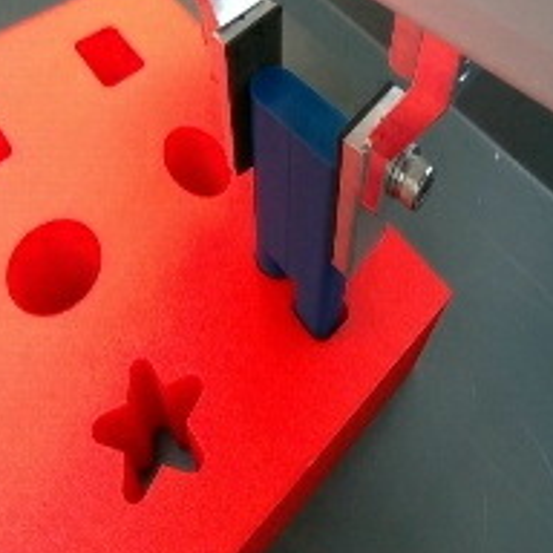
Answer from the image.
the spot at pixel (96, 231) z distance from camera = 0.183 meters
the spot at pixel (439, 260) z distance from camera = 0.251 meters
the spot at pixel (525, 358) z distance from camera = 0.227 meters
the spot at pixel (404, 64) z distance from camera = 0.106 meters
